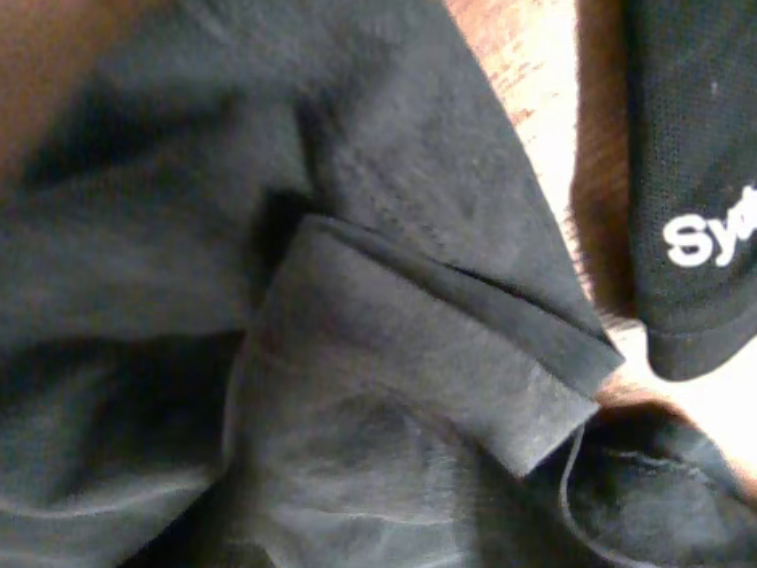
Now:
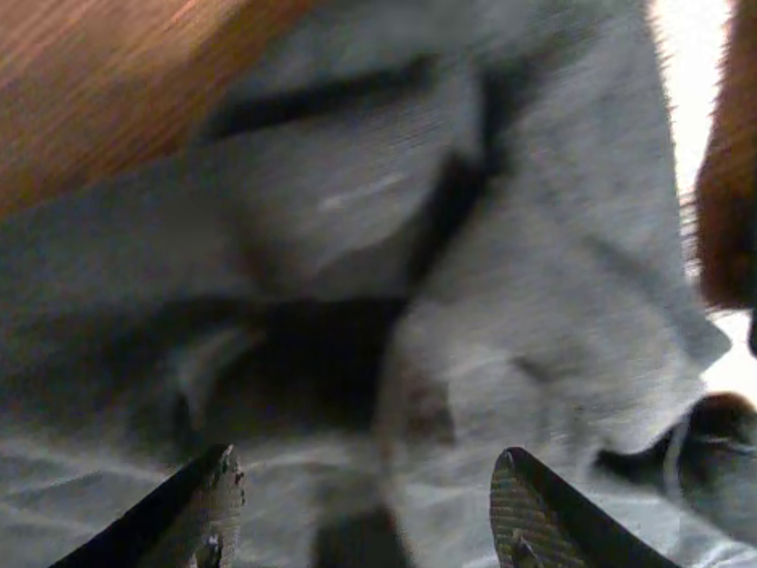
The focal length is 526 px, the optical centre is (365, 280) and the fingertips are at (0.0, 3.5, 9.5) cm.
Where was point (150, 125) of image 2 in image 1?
out of view
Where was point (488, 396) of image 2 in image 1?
[357, 425]
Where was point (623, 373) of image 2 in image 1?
[474, 402]
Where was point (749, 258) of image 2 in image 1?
[631, 275]
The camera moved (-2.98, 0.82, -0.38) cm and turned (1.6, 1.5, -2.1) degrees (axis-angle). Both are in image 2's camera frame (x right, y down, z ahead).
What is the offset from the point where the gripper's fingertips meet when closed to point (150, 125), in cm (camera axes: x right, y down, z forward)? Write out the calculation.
Same point in image 1: out of view, so can't triangulate
Depth ≈ 9.1 cm
Right of the camera = (x - centre x) × depth / focal length = (150 - 365) × 9.1 / 526 = -3.7 cm
Down from the camera = (y - centre y) × depth / focal length = (125 - 280) × 9.1 / 526 = -2.7 cm
From the fingertips = (right, down, depth) - fingertips = (-3.7, -2.7, 9.1) - (0.0, 3.5, 9.5) = (-3.7, -6.2, -0.4) cm
Between the fingers? no
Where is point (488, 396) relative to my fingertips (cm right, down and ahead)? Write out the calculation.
Same point in image 1: (357, 425)
Lens distortion: small
Without the rotation = (357, 425) rotated by (-1.6, -1.5, 2.1) degrees = (337, 440)
Shift in x = 337 - 488 = -151 px
Pixels from centre = 337 - 365 = -28 px
Depth = (focal length × move right - pixels from centre × move ahead) / shift = (526 × (-2.98) - (-28) × (-0.38)) / (-151) = (-1567.48 - 10.64) / (-151) = -1578.12 / (-151) = 10.5 cm
Right of the camera = (x - centre x) × depth / focal length = (488 - 365) × 10.5 / 526 = 2.5 cm
Down from the camera = (y - centre y) × depth / focal length = (396 - 280) × 10.5 / 526 = 2.3 cm
From the fingertips = (right, down, depth) - fingertips = (2.5, 2.3, 10.5) - (0.0, 3.5, 9.5) = (2.5, -1.2, 1.0) cm
Between the fingers? maybe
